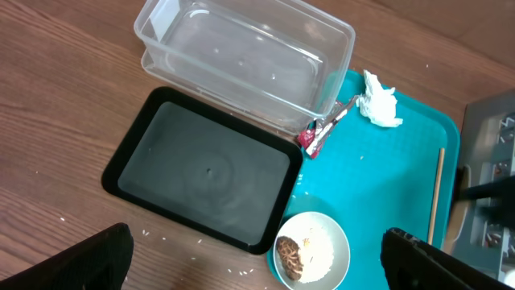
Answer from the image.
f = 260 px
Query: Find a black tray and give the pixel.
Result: (209,173)
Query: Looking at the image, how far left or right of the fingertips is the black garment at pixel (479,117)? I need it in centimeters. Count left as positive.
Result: No black garment visible.
